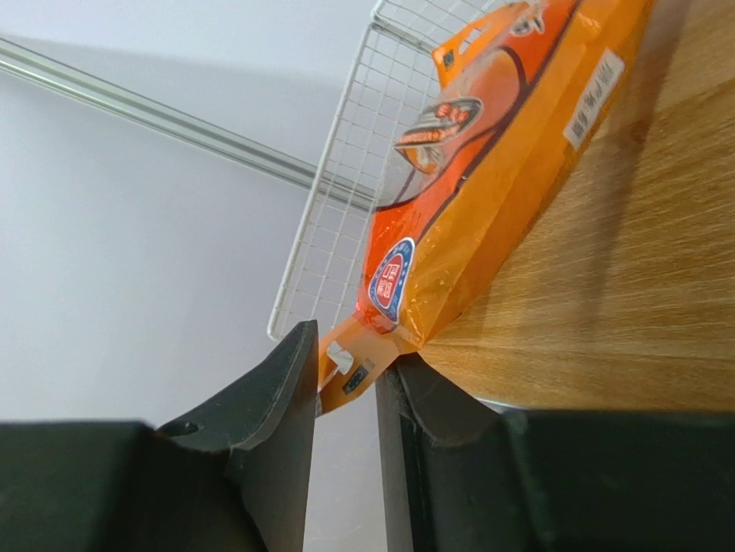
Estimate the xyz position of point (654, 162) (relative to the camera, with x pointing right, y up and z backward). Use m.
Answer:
(0.085, 0.034, -0.149)

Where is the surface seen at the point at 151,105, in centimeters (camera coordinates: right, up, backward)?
(-31.5, 24.9, -70.3)

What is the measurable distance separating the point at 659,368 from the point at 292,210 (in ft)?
2.258

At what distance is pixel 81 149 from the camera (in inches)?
26.71

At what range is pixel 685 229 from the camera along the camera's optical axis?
0.132 m

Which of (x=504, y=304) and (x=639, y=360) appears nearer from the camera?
(x=639, y=360)

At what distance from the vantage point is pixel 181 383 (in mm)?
706

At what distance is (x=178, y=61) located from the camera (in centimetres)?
64.4

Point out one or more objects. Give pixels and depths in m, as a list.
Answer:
- wooden board [690, 254]: 0.128 m

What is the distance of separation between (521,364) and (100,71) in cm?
73.2

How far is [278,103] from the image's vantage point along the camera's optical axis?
2.263 feet

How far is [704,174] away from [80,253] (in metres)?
0.728

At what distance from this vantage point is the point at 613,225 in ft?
0.516

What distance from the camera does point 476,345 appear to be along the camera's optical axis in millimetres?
210

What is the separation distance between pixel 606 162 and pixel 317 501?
72.9 centimetres

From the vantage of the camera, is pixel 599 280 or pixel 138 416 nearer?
pixel 599 280

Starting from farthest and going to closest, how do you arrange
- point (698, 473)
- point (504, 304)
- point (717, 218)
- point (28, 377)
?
point (28, 377) → point (504, 304) → point (717, 218) → point (698, 473)

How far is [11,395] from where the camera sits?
0.632m
